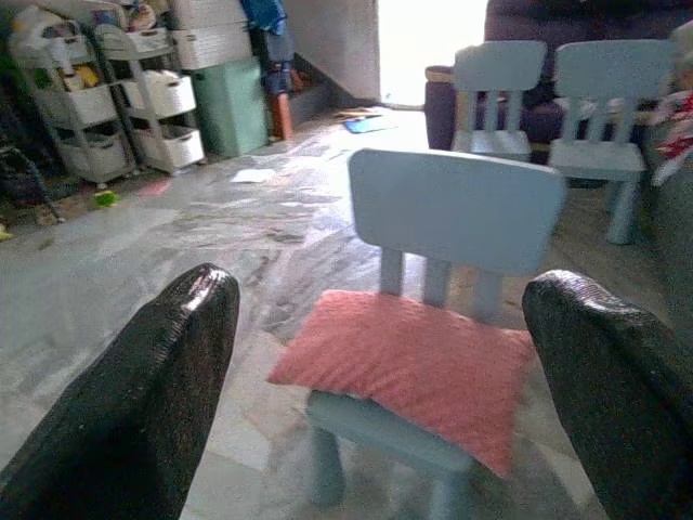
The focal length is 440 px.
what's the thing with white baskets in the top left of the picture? a tiered storage cart
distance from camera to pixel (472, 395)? 64.6 cm
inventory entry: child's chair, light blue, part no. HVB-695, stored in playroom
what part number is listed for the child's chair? the part number listed is HVB-695.
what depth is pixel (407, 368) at 68.4 cm
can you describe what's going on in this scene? it's a cluttered room with a shiny marble-look floor and bright light coming in at the back. a small blue-grey chair with something pinkish-red on it sits between two dark gripper fingers, and two matching chairs stand behind it. there are storage carts and bins along the left side.
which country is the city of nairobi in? nairobi is in kenya.
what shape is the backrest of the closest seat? rectangle with rounded corners
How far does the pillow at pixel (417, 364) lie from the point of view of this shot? 68.5 cm
